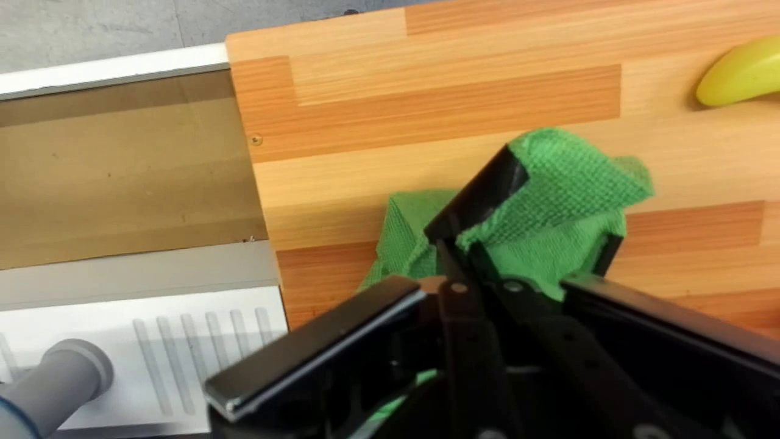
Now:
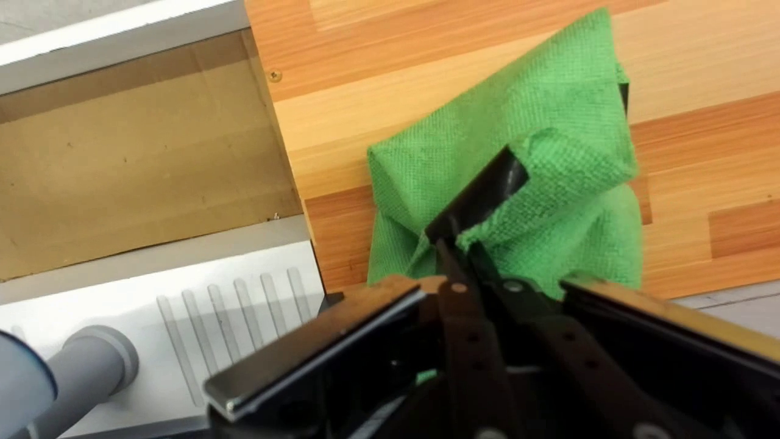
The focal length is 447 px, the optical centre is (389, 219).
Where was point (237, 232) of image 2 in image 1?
[213, 253]
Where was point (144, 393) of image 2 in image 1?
[119, 401]
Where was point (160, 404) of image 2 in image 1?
[134, 411]
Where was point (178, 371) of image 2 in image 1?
[149, 385]
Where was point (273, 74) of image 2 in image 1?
[254, 139]
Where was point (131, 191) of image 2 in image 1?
[113, 203]
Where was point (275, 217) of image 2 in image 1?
[251, 239]
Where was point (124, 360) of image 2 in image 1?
[99, 372]
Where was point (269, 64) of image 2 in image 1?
[250, 130]
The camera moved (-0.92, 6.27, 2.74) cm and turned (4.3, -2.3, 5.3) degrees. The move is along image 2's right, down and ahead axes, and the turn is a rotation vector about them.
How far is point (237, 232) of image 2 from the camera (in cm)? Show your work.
In image 1: (213, 253)
Lens distortion: small
Without the rotation = (213, 253) rotated by (-4.3, 2.3, -5.3) degrees = (237, 301)
Parallax in y = 301 − 232 = 69 px
Pixels from centre = 301 − 219 = 82 px
Depth = (focal length × move down − pixels from centre × move ahead) / parallax = (447 × 6.27 − 82 × 2.74) / 69 = (2802.69 − 224.68) / 69 = 2578.01 / 69 = 37.4 cm
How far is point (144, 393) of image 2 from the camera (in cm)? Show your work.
In image 1: (119, 401)
Lens distortion: small
Without the rotation = (119, 401) rotated by (-4.3, 2.3, -5.3) degrees = (153, 461)
Parallax in y = 461 − 393 = 68 px
Pixels from centre = 461 − 219 = 242 px
Depth = (focal length × move down − pixels from centre × move ahead) / parallax = (447 × 6.27 − 242 × 2.74) / 68 = (2802.69 − 663.08) / 68 = 2139.61 / 68 = 31.5 cm
